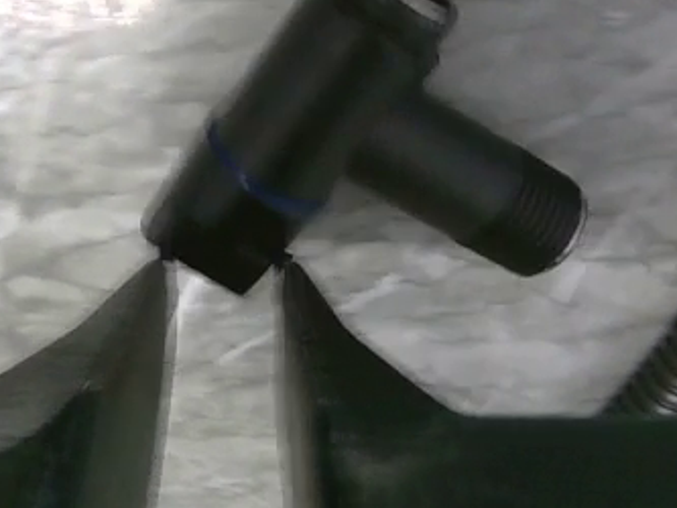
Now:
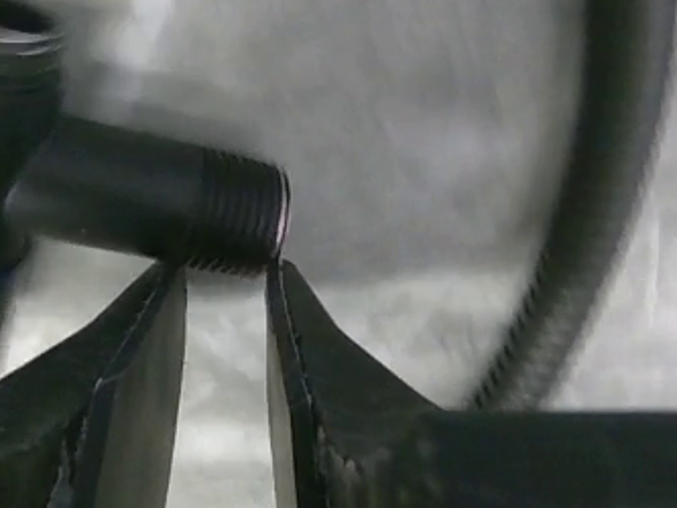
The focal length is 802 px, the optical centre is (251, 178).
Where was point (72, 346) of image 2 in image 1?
on the gripper
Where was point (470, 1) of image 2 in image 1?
out of view
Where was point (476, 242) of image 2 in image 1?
out of view
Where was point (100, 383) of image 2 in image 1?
on the gripper
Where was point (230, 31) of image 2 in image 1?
out of view
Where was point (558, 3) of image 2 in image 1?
out of view
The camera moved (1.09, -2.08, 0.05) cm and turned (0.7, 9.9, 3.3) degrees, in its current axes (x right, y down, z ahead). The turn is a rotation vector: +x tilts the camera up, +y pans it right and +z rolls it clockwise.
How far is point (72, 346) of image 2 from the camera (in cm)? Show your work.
In image 1: it moves with the camera, so can't triangulate
Depth by eye: about 10.1 cm
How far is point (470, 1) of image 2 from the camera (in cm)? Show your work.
In image 1: out of view, so can't triangulate
Depth by eye: about 13.4 cm
